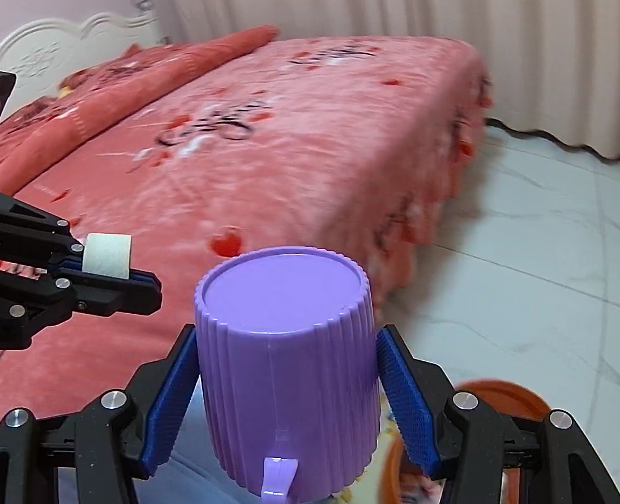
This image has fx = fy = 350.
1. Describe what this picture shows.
A black gripper with blue pads holds an upside-down purple cup in a bedroom, with another black gripper at the left, a bed with a pinkish-red cover behind, and a pale tiled floor to the right.
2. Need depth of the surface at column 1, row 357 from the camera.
~30.3 cm.
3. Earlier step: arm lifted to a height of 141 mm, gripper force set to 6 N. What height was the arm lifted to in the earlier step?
141 mm
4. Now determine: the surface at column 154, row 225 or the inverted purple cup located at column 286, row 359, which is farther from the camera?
The surface at column 154, row 225.
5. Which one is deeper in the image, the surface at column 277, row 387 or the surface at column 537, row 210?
The surface at column 537, row 210.
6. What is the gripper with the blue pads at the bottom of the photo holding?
An upside-down purple cup
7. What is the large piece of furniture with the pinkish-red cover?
A bed
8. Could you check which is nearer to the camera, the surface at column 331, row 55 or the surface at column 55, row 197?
The surface at column 55, row 197.
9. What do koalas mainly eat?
Koalas mainly eat eucalyptus leaves.
